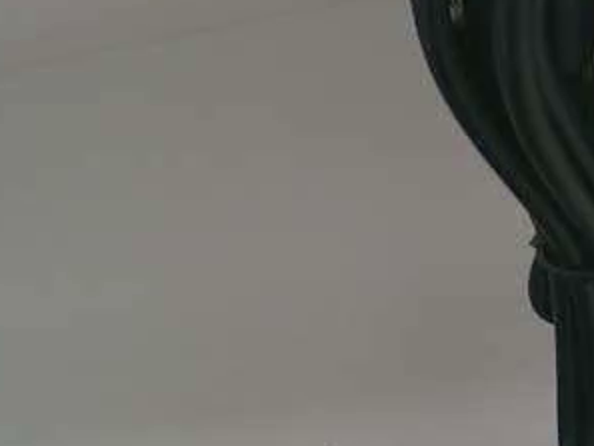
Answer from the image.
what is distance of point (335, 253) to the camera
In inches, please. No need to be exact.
15
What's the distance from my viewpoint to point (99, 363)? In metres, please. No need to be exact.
0.41
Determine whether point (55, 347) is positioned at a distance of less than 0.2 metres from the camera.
no
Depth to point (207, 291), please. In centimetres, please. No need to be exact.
40
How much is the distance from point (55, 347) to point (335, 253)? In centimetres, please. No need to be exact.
16
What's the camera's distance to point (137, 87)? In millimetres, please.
399
